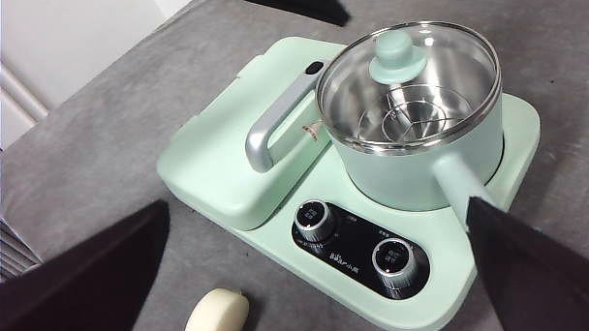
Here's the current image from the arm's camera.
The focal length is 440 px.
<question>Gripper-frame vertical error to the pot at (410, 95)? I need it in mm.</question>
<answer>down: 61 millimetres</answer>
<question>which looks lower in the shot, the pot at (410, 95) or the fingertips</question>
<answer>the fingertips</answer>
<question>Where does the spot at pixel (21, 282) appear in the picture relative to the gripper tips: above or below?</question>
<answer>below</answer>
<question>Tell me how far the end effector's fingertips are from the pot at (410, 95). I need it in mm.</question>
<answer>289 millimetres</answer>
